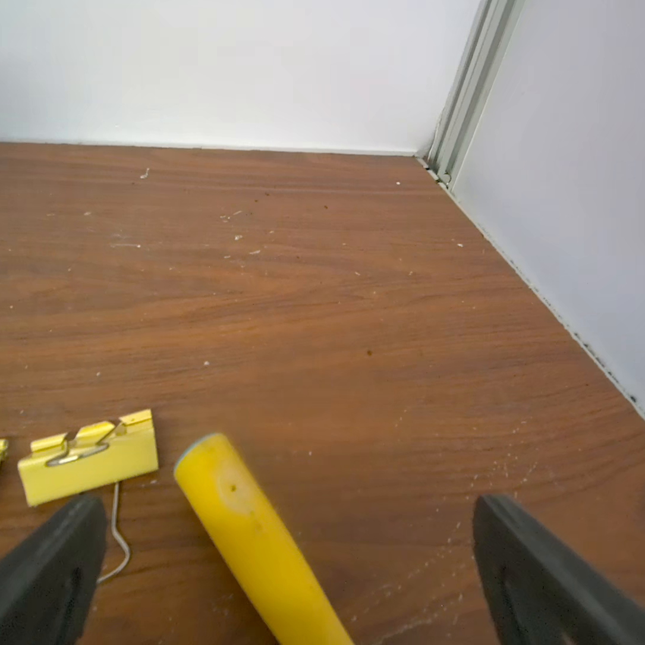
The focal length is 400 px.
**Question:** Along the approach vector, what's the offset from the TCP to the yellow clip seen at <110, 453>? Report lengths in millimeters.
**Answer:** 61 millimeters

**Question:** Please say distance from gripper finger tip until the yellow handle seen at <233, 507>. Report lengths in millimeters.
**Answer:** 60 millimeters

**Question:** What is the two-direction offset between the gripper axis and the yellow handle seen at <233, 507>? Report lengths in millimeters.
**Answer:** 16 millimeters to the left; 45 millimeters down

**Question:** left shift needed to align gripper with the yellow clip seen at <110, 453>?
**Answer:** Yes

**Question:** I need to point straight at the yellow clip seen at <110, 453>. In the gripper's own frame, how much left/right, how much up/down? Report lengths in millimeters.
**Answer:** 72 millimeters to the left; 47 millimeters down

